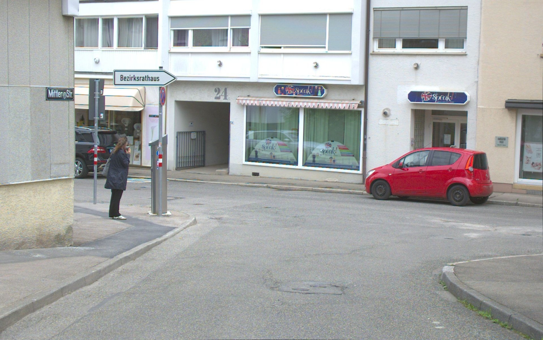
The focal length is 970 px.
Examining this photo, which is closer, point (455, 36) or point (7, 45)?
point (7, 45)

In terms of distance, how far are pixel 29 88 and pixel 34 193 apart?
1.39 meters

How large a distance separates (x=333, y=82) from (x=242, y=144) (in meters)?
4.48

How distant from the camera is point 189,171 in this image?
36724 millimetres

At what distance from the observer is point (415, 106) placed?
31.1 meters

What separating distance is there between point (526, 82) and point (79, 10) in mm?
18747

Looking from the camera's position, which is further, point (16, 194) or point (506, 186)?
point (506, 186)

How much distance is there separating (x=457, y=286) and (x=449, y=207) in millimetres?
14339

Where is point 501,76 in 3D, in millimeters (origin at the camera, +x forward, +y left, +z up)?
(29466, -7048, 2700)

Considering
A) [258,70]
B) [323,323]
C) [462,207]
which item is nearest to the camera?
[323,323]

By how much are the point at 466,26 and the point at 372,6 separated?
321 centimetres

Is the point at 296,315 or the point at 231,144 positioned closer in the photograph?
the point at 296,315

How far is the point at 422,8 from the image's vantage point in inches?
1210

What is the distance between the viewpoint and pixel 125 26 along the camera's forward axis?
122ft

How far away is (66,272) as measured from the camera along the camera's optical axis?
11.4 m

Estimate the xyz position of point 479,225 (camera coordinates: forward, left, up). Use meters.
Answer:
(21.98, -4.75, -1.33)

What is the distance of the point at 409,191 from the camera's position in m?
27.3

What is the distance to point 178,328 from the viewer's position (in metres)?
8.48

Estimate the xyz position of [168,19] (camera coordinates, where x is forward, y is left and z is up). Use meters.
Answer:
(35.90, 3.75, 5.41)

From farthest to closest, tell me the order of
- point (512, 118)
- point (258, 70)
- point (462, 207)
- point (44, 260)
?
point (258, 70)
point (512, 118)
point (462, 207)
point (44, 260)

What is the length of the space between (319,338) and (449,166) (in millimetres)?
19339

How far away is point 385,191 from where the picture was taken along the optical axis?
27.8 metres

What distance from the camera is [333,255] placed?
620 inches
